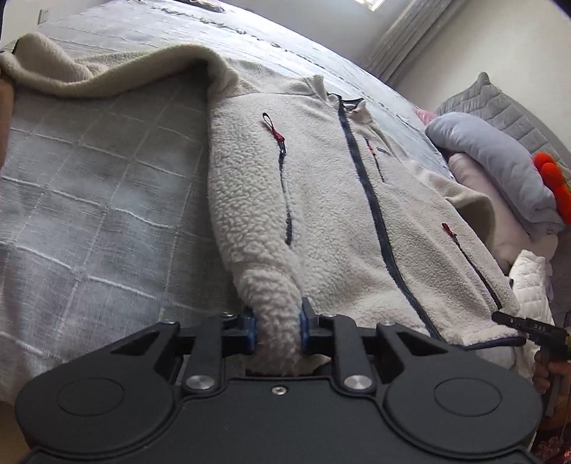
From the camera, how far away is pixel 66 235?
0.164 m

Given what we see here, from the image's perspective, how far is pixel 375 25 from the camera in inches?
73.48

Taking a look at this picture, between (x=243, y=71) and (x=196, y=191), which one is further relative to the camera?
(x=243, y=71)

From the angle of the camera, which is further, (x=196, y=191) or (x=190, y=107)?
(x=190, y=107)

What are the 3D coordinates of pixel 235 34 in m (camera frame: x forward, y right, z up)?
(0.686, -0.154, 0.640)

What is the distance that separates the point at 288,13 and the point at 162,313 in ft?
8.462

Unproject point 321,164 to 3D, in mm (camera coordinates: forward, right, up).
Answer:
(383, 52, 98)

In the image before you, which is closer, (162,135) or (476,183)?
(162,135)

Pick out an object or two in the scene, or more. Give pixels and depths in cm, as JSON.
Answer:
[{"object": "bed", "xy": [102, 199], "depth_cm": 19.8}, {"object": "grey-blue pillow", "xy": [493, 156], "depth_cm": 77.1}, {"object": "cream fleece jacket", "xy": [320, 213], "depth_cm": 30.0}, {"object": "grey checked bedspread", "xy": [84, 185], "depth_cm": 19.4}]

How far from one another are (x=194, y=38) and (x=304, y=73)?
0.335 meters

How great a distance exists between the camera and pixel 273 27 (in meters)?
1.043

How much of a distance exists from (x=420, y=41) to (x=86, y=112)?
283.5cm

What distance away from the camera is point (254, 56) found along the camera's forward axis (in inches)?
23.69

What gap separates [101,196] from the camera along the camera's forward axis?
200 mm

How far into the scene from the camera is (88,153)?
0.697 feet

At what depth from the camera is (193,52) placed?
27.5 centimetres

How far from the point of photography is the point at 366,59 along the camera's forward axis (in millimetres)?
2076

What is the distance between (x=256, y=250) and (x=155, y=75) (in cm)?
30.6
